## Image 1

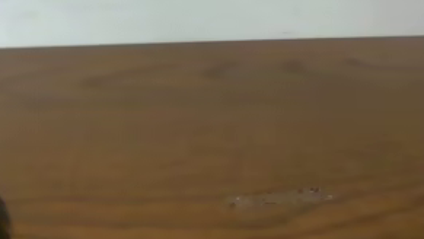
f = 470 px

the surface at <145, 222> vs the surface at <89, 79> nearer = The surface at <145, 222>
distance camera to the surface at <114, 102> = 49.4 centimeters
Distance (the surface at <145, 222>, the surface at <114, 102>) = 18.1 centimeters
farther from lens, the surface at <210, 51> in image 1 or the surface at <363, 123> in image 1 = The surface at <210, 51> in image 1
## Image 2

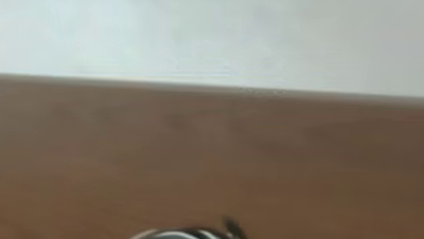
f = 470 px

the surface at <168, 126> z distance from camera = 62.9 centimeters
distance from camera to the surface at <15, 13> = 80.7 centimeters
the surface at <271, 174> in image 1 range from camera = 38.7 centimeters
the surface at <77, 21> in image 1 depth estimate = 60.5 centimeters
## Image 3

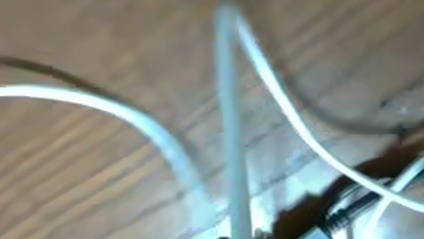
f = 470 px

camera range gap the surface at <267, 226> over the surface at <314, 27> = 2.5 centimeters
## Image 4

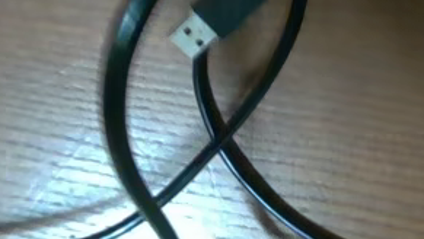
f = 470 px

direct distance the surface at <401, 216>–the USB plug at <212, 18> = 9.9 centimeters
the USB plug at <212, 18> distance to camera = 16.0 centimeters
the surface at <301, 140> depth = 17.1 centimeters
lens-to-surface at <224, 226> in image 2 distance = 44.0 centimeters
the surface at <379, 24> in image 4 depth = 16.0 centimeters
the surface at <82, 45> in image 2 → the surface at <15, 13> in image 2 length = 13.4 centimeters
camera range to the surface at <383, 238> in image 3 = 18.2 centimeters
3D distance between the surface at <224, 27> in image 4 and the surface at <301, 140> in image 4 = 4.9 centimeters
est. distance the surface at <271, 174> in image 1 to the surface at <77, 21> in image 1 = 35.2 centimeters
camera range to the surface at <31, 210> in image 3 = 19.2 centimeters
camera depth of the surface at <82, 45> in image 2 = 78.2 centimeters
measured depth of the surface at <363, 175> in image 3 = 17.2 centimeters
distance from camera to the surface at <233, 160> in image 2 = 53.5 centimeters
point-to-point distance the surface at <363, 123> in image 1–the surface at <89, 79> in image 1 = 30.2 centimeters
